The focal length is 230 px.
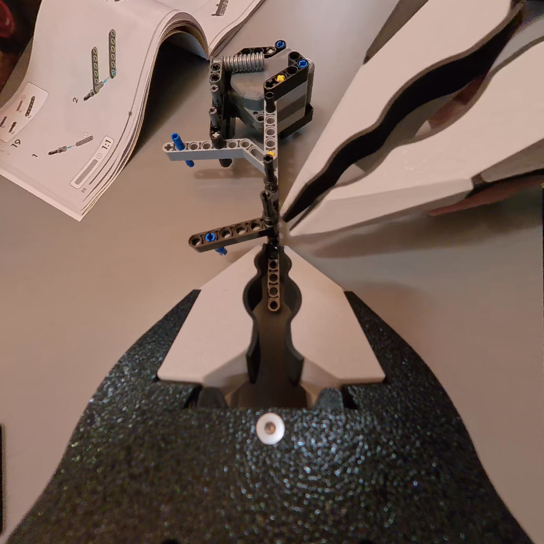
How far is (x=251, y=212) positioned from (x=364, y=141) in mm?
90

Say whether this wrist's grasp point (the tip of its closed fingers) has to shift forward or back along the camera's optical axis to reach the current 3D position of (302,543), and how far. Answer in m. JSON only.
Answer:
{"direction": "back", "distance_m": 0.116}

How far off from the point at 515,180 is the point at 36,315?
9.72 inches

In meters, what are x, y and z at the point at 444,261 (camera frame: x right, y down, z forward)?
(0.112, -0.007, 0.148)

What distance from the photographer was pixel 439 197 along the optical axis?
7.5cm

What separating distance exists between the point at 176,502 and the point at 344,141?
0.366ft

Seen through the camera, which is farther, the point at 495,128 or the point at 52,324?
the point at 52,324

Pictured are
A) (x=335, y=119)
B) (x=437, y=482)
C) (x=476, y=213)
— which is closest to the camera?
(x=437, y=482)

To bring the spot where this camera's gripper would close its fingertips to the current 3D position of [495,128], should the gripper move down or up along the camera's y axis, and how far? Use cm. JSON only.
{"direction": "up", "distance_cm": 2.7}

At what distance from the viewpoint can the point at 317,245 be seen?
15.5 centimetres

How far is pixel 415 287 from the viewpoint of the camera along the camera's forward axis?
145mm

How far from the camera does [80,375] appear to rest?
140 millimetres

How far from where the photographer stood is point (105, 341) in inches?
5.68

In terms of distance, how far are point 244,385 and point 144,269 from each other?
100 mm

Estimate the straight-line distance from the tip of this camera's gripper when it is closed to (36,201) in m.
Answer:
0.181

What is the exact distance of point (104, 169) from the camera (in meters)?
0.173

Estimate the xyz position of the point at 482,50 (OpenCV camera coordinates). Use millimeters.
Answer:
(66, -69, 72)

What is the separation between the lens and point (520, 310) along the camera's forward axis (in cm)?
13.9

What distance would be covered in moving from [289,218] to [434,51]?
2.88 inches

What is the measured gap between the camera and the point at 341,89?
0.185 m

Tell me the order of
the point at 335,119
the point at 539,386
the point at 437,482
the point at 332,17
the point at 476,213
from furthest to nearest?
the point at 332,17
the point at 476,213
the point at 539,386
the point at 335,119
the point at 437,482

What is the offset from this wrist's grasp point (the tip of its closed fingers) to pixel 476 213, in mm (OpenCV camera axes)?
(139, -25, 2)

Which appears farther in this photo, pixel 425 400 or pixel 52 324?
pixel 52 324

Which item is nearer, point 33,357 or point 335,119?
point 335,119

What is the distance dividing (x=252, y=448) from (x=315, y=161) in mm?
96

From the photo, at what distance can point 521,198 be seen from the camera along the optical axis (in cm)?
15.6

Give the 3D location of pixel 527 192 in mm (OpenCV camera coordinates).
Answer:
(175, -55, 157)
